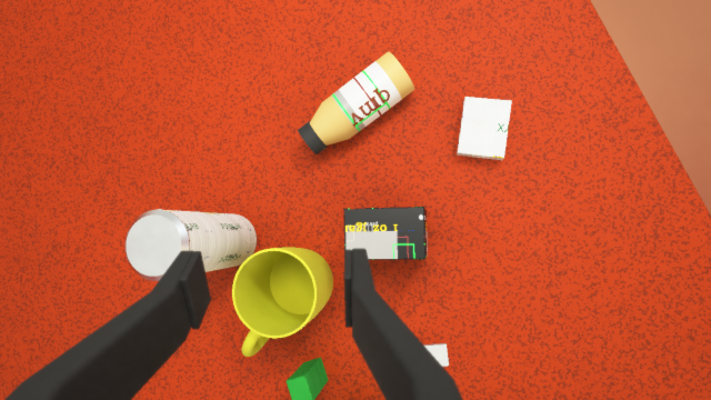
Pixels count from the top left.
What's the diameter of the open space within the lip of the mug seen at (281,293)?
7.0 cm

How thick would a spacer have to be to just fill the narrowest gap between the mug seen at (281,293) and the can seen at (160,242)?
1.9 cm

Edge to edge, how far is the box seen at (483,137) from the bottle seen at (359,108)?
4.7 cm

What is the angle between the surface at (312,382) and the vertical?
1 degree

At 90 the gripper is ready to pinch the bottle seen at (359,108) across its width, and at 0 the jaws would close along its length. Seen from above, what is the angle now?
35 degrees

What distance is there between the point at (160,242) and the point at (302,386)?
17.0 cm

